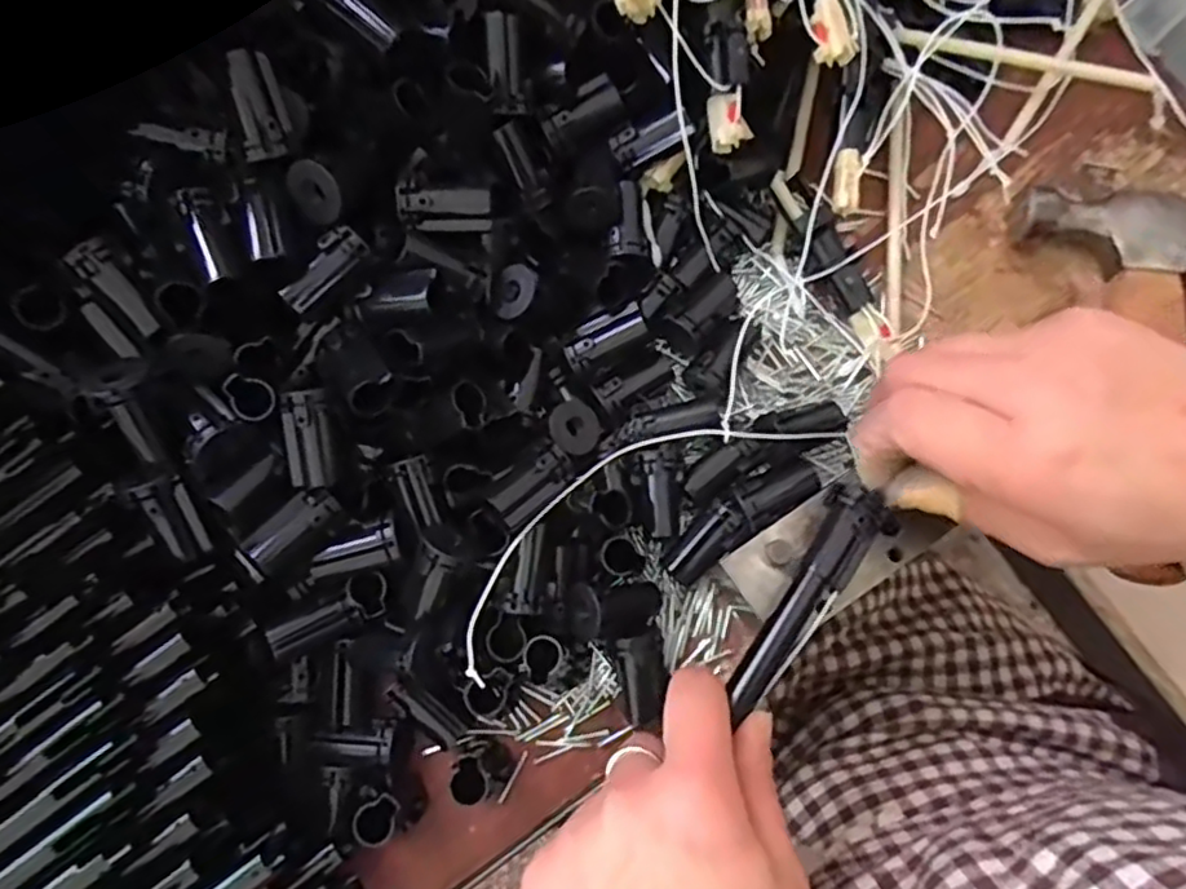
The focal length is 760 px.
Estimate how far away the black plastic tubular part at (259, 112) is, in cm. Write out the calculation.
Endpoints: (244, 48), (270, 159)
True size ≈ 3.9 cm
Size in pixels = √((270 − 244)² + (159 − 48)²) = 114 px
Distance = focal length × true size / size in pixels = 760 × 3.9 / 114 = 26.0 cm
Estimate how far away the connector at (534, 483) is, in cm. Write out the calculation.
Endpoints: (498, 514), (566, 455)
True size ≈ 3.4 cm
Size in pixels = √((566 − 498)² + (514 − 455)²) = 90 px
Distance = focal length × true size / size in pixels = 760 × 3.4 / 90 = 28.7 cm
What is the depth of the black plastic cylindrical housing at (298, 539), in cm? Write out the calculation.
Endpoints: (255, 568), (335, 498)
True size ≈ 3.9 cm
Size in pixels = √((335 − 255)² + (568 − 498)²) = 106 px
Distance = focal length × true size / size in pixels = 760 × 3.9 / 106 = 28.0 cm
